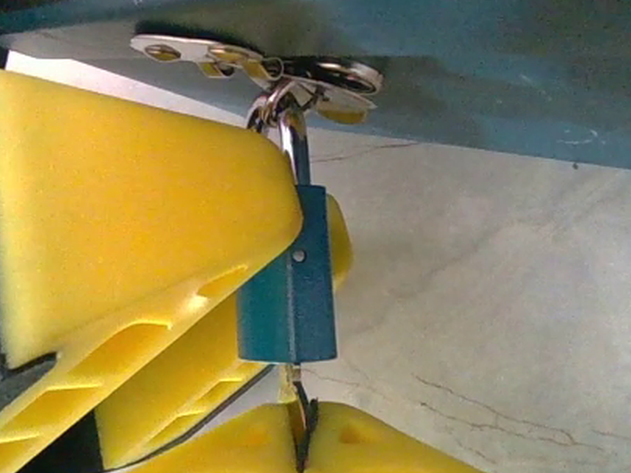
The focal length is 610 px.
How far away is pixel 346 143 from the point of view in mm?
146

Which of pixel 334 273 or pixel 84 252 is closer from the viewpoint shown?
pixel 84 252

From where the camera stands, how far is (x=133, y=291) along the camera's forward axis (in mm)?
63

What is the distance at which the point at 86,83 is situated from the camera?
0.261 m

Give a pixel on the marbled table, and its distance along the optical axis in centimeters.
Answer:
(547, 301), 10.6 centimeters

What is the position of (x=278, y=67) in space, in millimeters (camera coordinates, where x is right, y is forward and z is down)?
(-5, 80, -22)

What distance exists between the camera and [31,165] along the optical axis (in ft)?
0.203

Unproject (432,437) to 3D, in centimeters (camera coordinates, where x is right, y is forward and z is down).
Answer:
(2.2, 11.8, 3.8)

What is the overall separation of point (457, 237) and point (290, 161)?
0.159 ft

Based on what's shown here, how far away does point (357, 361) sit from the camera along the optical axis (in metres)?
0.134

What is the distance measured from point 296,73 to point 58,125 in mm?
32

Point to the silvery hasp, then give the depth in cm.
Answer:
[267, 70], 8.1 cm

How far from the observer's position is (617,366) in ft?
0.318

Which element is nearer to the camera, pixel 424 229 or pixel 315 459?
pixel 315 459

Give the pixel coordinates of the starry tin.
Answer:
(609, 21)

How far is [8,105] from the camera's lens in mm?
63

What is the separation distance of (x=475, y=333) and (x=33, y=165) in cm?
8.3

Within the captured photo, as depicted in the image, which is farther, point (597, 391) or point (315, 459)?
point (597, 391)

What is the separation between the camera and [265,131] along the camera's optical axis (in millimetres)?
90

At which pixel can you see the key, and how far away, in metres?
(298, 399), 0.091 metres

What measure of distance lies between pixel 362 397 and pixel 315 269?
55 millimetres
